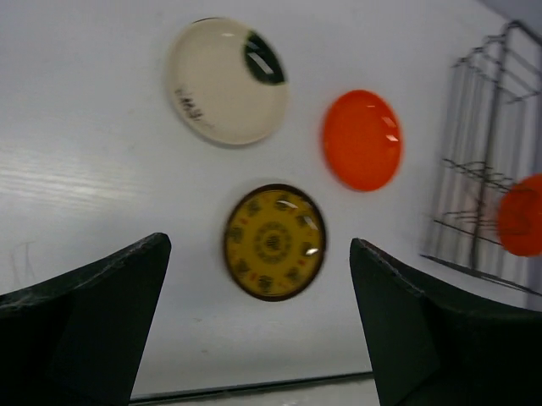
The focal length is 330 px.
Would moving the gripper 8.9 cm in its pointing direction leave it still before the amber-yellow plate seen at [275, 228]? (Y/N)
Y.

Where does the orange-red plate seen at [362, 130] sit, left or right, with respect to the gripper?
Right.

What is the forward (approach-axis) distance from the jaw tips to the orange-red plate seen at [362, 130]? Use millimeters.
347 mm.

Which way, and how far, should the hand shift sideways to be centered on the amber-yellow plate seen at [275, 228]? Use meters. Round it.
Right: 0.01 m.

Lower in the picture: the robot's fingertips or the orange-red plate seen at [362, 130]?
The robot's fingertips.

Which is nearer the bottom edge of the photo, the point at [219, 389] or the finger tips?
The point at [219, 389].

